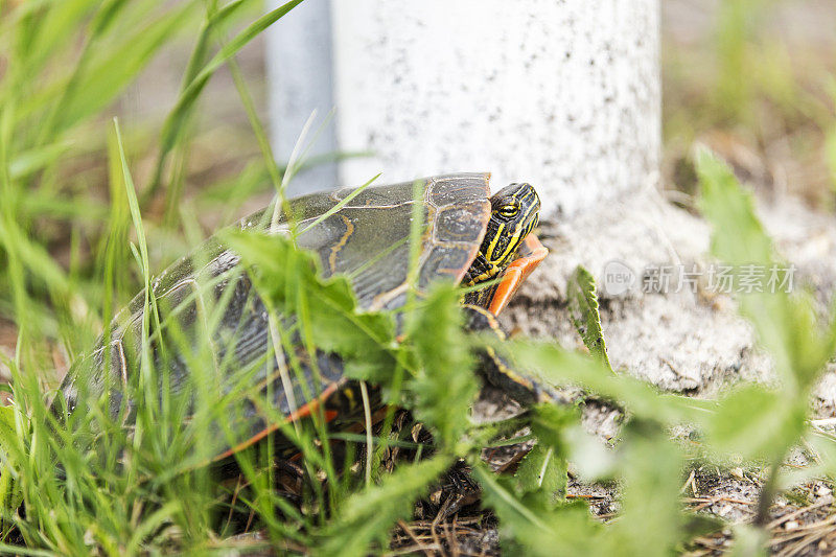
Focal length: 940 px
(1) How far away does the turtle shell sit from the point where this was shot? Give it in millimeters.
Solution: I'd estimate 259 mm.
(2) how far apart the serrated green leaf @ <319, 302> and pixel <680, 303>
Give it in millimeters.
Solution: They're about 160 mm apart.
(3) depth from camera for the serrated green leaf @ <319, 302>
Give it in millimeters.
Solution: The depth is 235 mm.
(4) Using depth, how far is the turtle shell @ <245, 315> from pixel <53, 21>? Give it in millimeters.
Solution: I'd say 187 mm.
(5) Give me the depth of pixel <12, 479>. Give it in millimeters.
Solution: I'd estimate 262 mm.
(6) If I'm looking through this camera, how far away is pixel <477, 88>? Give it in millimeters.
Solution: The depth is 326 mm.
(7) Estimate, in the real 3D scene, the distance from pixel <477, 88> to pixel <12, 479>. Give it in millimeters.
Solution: 192 mm
